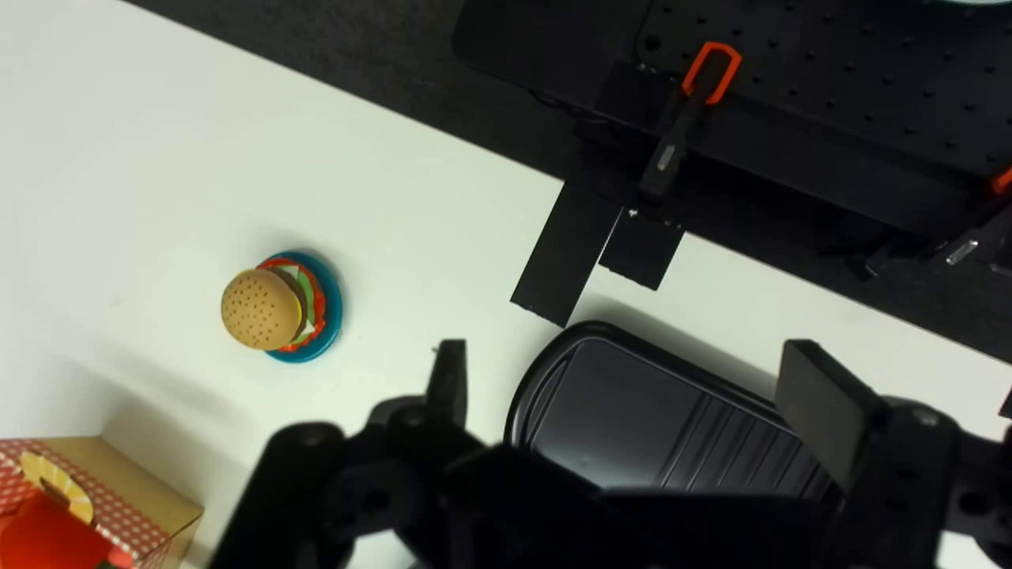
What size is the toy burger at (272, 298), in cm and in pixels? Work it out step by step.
Physical size ~ 9.7 cm
Edge pixels: (231, 280), (339, 327)
Size in the image = sqrt((339 - 231)**2 + (327 - 280)**2) = 118 px
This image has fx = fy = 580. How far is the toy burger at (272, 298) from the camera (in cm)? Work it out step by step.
Distance = focal length * physical size / size in the image = 580 * 9.7 / 118 = 47.7 cm
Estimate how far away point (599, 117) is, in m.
0.458
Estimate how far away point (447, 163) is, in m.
0.494
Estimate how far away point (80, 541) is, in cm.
50.7
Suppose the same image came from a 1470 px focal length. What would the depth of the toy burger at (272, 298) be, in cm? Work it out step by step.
Distance = focal length * physical size / size in the image = 1470 * 9.7 / 118 = 120.8 cm
